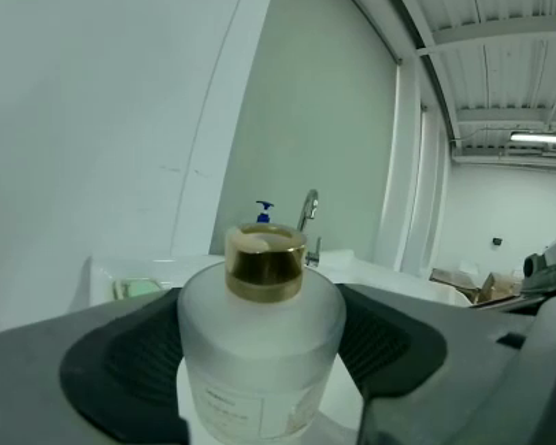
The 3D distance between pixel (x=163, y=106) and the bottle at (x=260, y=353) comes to 46.5 cm.
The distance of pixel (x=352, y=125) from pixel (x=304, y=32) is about 59.0 cm.
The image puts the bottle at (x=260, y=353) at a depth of 6.1 cm.
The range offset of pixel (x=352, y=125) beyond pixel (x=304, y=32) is 39.2 cm.
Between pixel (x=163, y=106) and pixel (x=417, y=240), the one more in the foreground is pixel (x=163, y=106).
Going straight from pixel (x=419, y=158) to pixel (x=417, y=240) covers 106.2 cm.
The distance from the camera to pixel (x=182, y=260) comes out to 44.8 cm.
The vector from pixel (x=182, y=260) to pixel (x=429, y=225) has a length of 283.8 cm.
